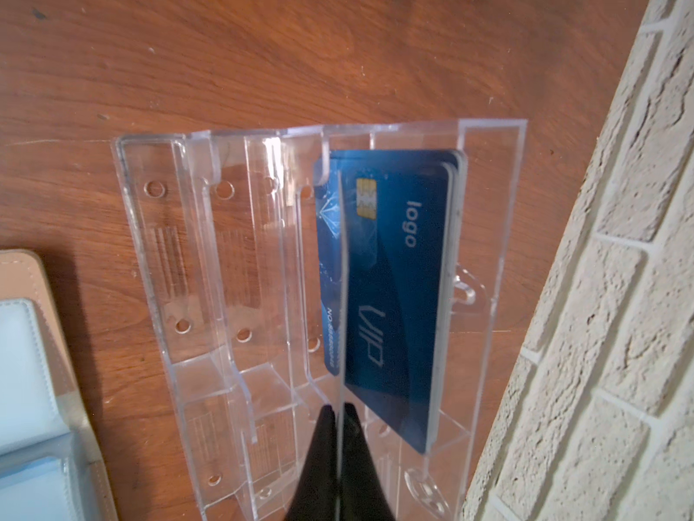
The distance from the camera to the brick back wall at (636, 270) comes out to 25 cm.
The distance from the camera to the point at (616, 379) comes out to 26 cm.
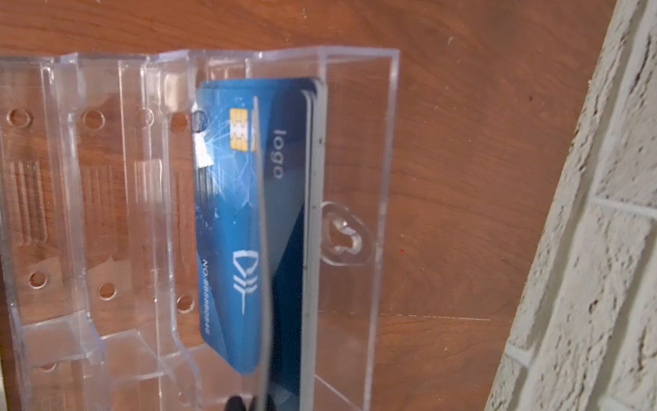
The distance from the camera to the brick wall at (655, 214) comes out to 32 cm.
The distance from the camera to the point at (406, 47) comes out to 23 cm.
